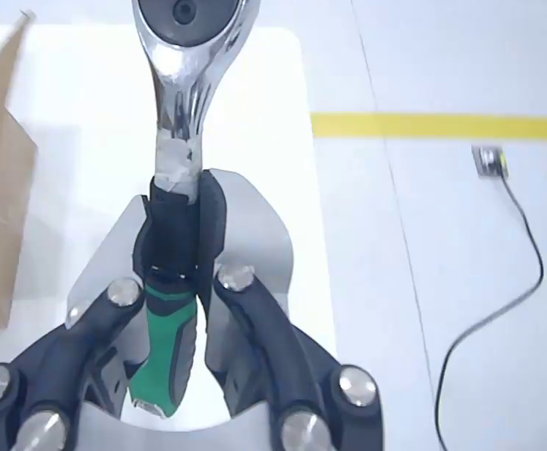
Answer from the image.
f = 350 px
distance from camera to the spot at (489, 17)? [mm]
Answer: 1539 millimetres
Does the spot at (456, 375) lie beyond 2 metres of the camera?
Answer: no
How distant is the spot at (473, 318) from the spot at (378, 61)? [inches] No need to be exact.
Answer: 35 inches
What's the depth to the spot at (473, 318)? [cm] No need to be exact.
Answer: 120 centimetres
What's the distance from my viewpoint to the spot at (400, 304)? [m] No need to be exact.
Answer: 1.15 metres
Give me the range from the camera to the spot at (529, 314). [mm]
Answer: 1254 millimetres
